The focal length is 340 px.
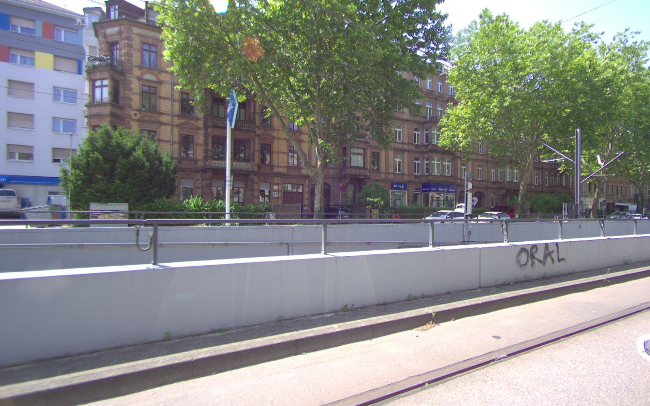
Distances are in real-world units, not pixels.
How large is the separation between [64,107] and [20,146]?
198 inches

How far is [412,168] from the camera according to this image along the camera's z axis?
139ft

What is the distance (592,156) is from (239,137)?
49745mm

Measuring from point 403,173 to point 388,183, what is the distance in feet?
9.37

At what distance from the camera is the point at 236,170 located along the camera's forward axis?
30.9 metres

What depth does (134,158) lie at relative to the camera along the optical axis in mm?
22411

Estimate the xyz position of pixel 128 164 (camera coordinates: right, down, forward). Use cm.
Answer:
(-1297, -247, 2233)

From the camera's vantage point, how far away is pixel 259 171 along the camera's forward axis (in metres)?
32.4

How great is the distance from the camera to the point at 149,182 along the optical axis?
23069mm

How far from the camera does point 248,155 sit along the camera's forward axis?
31.4 m

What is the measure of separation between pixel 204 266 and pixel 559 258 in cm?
987

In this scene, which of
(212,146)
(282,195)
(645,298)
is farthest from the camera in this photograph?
(282,195)

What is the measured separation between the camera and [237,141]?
31.6 meters

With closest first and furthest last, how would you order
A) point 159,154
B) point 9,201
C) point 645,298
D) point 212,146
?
point 645,298 < point 159,154 < point 212,146 < point 9,201

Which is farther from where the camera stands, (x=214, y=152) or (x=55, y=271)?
(x=214, y=152)

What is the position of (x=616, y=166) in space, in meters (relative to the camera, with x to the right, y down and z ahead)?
(42.56, -5.07, 48.73)

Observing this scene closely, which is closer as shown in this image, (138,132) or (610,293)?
(610,293)

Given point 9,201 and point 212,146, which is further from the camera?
point 9,201

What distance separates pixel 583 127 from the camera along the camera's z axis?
93.1 ft

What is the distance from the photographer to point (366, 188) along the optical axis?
34393 mm

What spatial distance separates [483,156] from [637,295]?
48.4m

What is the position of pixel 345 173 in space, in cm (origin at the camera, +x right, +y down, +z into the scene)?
(224, -306, 3575)

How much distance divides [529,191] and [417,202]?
3260cm
